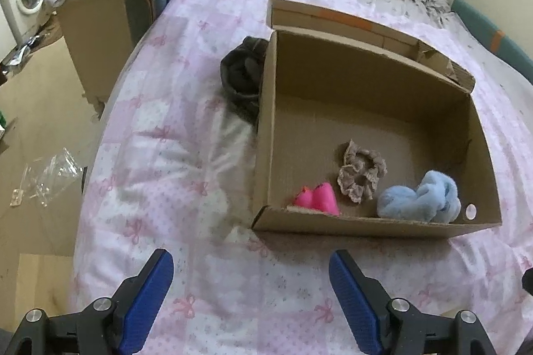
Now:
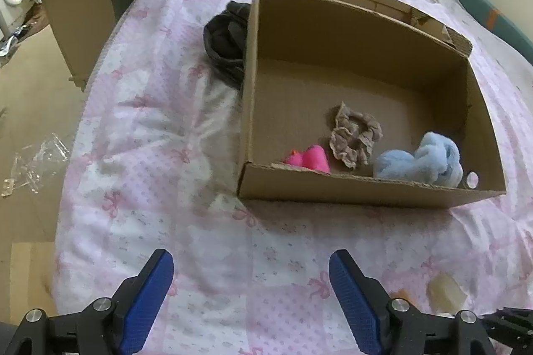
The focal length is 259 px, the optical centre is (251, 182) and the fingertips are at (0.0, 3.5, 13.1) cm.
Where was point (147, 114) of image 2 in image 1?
[167, 146]
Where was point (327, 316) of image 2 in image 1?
[330, 339]
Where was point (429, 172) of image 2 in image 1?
[428, 209]
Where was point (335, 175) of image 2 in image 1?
[342, 217]
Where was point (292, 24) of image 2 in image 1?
[306, 65]
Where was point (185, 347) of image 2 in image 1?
out of view
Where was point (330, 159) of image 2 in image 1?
[337, 195]
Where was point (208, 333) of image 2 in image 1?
[223, 352]
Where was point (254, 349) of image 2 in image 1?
out of view
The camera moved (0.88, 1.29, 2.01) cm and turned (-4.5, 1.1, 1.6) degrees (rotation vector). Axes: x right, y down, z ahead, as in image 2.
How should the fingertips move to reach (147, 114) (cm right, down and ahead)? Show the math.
Same point in image 1: (167, 146)
Lens distortion: too large to triangulate
Depth by eye: about 26.3 cm
Right of the camera: about -11.5 cm
Down from the camera: about -7.6 cm
Offset = (right, down, depth) - fingertips = (-11.5, -7.6, 26.3) - (0.0, 3.5, 13.1) = (-11.5, -11.1, 13.2) cm
If I closed now, would that point be between the fingertips? no
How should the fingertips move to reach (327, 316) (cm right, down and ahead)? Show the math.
Same point in image 1: (330, 339)
Lens distortion: too large to triangulate
Depth by eye: about 19.0 cm
Right of the camera: about 6.4 cm
Down from the camera: about 11.3 cm
Offset = (right, down, depth) - fingertips = (6.4, 11.3, 19.0) - (0.0, 3.5, 13.1) = (6.4, 7.8, 5.9) cm
If I closed now, would that point be between the fingertips? no
